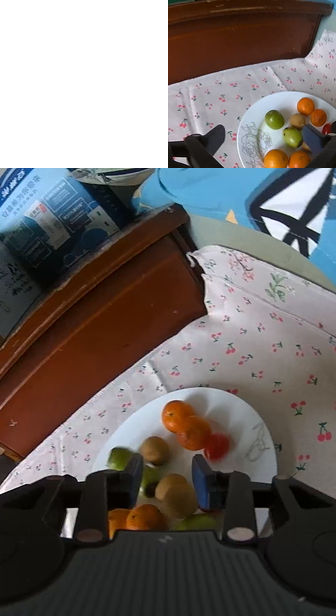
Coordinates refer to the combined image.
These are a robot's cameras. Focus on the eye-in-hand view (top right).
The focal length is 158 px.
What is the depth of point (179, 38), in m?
0.24
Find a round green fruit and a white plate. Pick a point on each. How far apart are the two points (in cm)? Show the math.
Round green fruit: pixel (274, 119), depth ≈ 24.7 cm
White plate: pixel (285, 98), depth ≈ 30.1 cm
Gap in the image plane ≈ 3.9 cm
Depth gap = 30.1 - 24.7 = 5.4 cm
Distance = √(gap in the image plane² + depth gap²) = √(3.9² + 5.4²) = 6.7 cm
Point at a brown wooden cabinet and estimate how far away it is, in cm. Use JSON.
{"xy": [218, 36], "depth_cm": 27.6}
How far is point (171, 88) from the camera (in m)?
0.28
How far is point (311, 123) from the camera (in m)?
0.27
